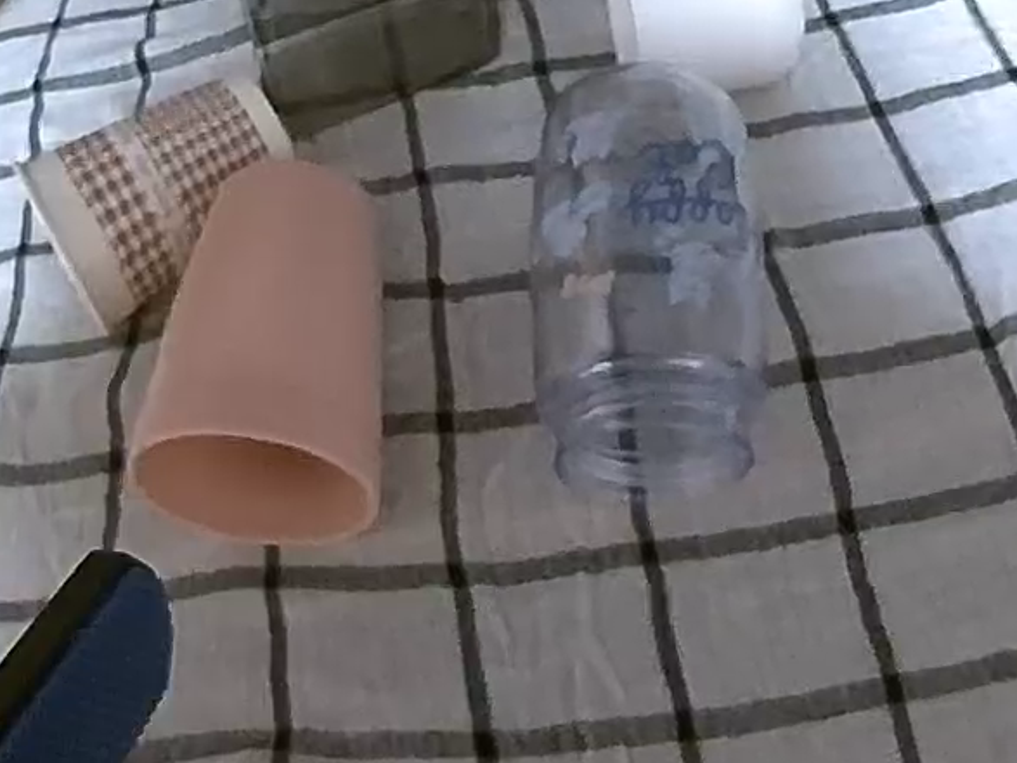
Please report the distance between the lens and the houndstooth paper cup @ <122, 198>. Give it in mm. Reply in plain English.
The distance from the camera to the houndstooth paper cup @ <122, 198> is 337 mm.
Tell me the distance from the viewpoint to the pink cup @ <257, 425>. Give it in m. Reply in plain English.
The depth of the pink cup @ <257, 425> is 0.269 m.
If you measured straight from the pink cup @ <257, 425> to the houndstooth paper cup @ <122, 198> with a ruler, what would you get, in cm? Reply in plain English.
A string stretched from the pink cup @ <257, 425> to the houndstooth paper cup @ <122, 198> would measure 11.8 cm.
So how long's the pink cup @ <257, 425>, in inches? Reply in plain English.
The real-world length of the pink cup @ <257, 425> comes to approximately 4.8 in.
